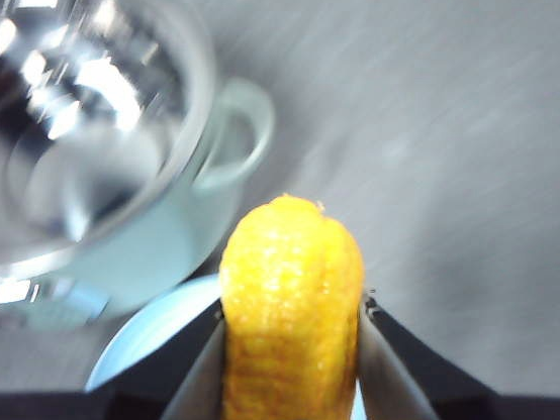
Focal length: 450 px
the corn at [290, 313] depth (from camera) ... 0.10 meters
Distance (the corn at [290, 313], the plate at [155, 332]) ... 0.27 meters
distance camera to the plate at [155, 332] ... 0.34 meters
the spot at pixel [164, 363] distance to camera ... 0.09 meters
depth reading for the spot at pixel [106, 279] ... 0.27 meters
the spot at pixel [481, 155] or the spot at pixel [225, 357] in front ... The spot at pixel [225, 357]
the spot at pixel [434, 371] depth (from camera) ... 0.09 meters
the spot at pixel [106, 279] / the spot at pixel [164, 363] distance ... 0.20 meters
